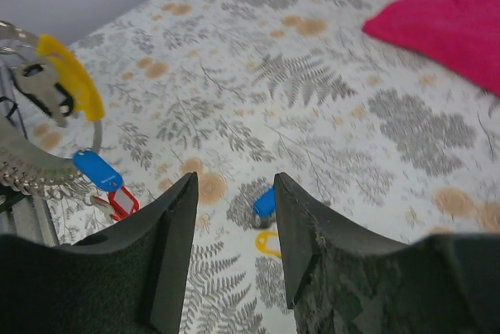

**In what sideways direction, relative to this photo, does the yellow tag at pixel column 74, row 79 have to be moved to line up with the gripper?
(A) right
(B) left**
(A) right

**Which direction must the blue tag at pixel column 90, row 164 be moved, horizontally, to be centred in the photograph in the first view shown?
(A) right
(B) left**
(A) right

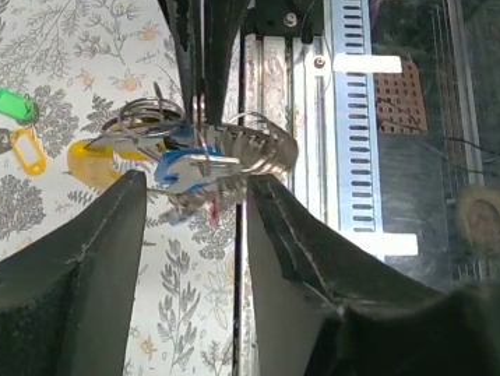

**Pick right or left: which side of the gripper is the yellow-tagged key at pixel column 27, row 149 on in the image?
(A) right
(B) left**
(B) left

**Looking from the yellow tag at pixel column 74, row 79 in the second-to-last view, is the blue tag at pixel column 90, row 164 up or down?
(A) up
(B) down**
(B) down

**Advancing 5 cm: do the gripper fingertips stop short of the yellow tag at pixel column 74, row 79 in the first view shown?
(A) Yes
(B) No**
(A) Yes

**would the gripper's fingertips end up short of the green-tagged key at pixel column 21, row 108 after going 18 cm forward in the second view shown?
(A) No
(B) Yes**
(B) Yes

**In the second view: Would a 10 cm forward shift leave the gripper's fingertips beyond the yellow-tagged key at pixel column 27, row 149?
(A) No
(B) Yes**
(A) No

